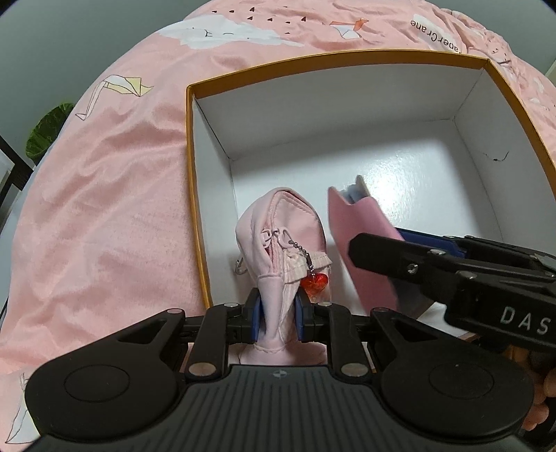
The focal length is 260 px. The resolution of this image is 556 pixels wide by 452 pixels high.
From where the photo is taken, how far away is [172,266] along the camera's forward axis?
179 mm

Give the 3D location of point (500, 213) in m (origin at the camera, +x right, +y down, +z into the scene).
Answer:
(0.256, -0.022, 0.218)

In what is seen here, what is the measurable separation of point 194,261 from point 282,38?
0.399 meters

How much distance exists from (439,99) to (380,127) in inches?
3.20

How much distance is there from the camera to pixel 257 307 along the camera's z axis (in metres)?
0.121

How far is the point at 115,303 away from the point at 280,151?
220mm

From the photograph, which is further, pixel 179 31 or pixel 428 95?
pixel 179 31

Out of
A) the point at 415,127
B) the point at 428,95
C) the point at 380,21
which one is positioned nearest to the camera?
the point at 428,95

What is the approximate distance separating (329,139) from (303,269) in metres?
0.187

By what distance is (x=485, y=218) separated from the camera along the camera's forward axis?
0.230 meters

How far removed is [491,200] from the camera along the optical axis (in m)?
0.230

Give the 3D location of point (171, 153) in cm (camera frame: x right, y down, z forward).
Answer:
(-9.8, -7.1, 21.5)

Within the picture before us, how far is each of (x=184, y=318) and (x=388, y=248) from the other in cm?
9.8

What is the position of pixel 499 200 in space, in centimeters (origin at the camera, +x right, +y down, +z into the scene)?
(25.2, -3.6, 21.4)

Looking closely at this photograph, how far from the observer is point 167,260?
0.180m

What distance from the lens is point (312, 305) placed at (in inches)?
4.47

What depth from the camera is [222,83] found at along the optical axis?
0.569 ft

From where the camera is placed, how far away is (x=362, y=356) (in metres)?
0.066

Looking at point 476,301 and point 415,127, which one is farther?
point 415,127

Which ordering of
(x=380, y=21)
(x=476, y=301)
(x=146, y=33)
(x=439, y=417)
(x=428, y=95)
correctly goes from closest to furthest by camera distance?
(x=439, y=417), (x=476, y=301), (x=428, y=95), (x=380, y=21), (x=146, y=33)

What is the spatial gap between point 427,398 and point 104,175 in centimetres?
26.9

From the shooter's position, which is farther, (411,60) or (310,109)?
(310,109)

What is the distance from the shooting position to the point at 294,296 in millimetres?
128
